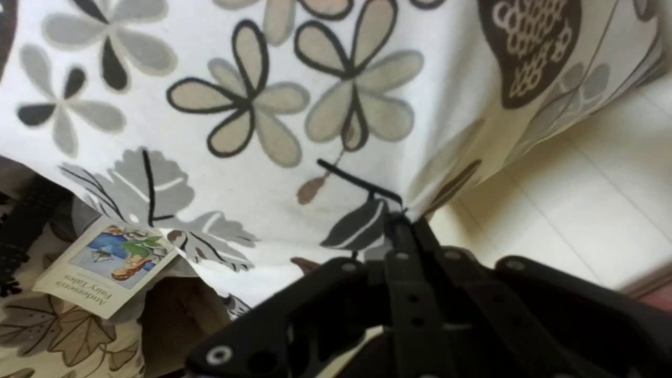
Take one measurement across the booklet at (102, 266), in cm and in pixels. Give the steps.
Actual size ≈ 14.1 cm
Endpoints: (76, 240), (134, 299)
Size in pixels = sqrt((134 - 76)^2 + (299 - 240)^2) = 83 px
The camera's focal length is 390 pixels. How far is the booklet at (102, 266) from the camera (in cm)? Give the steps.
Distance = focal length * actual size / size in pixels = 390 * 14.1 / 83 = 66.3 cm
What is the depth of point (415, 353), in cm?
7.6
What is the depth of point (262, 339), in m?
0.089
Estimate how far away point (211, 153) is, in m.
0.155
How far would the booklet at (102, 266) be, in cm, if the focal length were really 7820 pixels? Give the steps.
Distance = focal length * actual size / size in pixels = 7820 * 14.1 / 83 = 1328.5 cm
